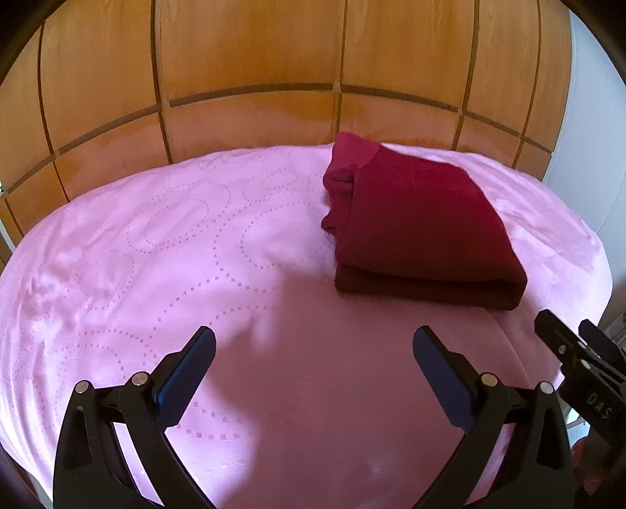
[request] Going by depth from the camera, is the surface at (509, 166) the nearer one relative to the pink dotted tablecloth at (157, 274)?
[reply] no
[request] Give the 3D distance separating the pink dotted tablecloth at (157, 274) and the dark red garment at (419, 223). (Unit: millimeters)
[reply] That's roughly 272mm.
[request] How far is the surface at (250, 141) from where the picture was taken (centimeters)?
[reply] The depth is 49.2cm.
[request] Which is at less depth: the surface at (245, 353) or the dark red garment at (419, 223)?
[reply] Looks like the surface at (245, 353).
